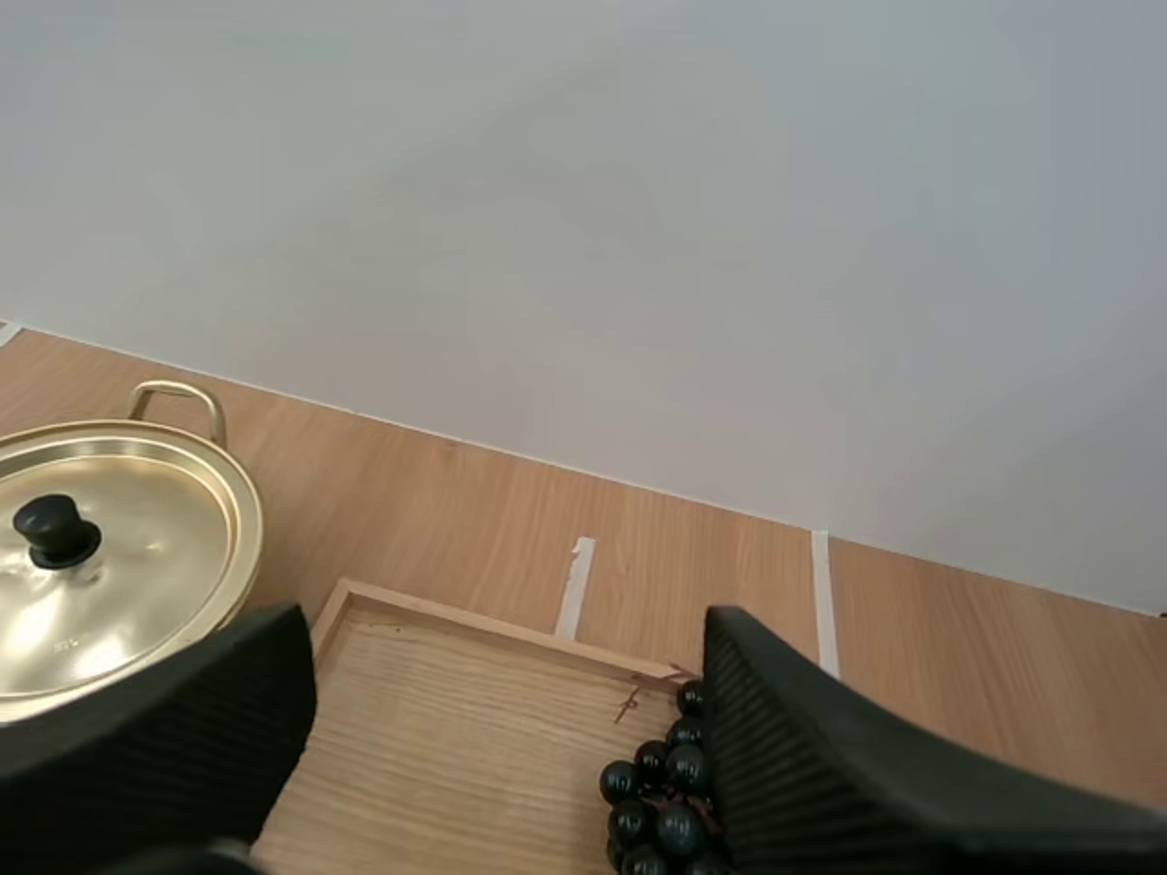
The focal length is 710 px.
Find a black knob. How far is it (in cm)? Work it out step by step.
Position in the image: (50, 524)
Edges: (40, 498), (75, 564)
Size in pixels = √((75 − 40)² + (564 − 498)²) = 75 px
Physical size ≈ 3.3 cm
Depth = focal length × physical size / size in pixels = 710 × 3.3 / 75 = 31.2 cm
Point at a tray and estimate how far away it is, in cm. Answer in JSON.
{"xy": [467, 730], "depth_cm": 36.0}
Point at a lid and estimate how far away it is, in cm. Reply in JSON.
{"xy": [132, 520], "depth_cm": 33.9}
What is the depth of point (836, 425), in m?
0.445
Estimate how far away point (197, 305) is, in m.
0.476
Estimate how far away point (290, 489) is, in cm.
45.9
